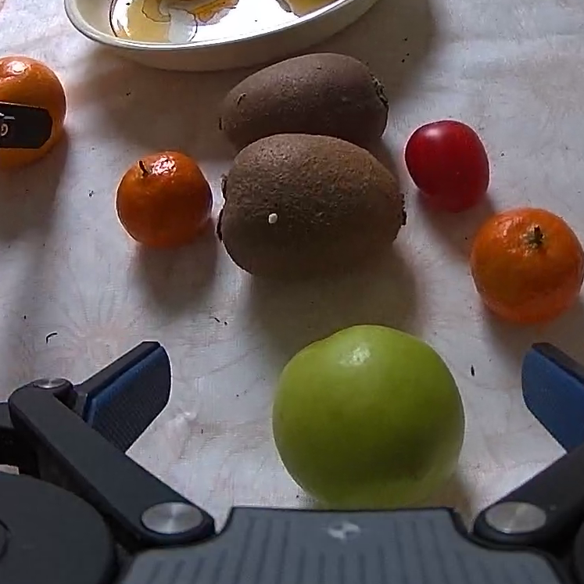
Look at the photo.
Which direction, left or right, in the image should the mandarin seen at (163, 198) be carried to place it onto the kiwis? right
If the tomato seen at (447, 165) slides left in the image, does the sideways gap between it and the kiwis get smaller? yes
If columns are counted from the image's left edge, is the tomato seen at (447, 165)'s column number minus the mandarin seen at (163, 198)'s negative or positive? positive
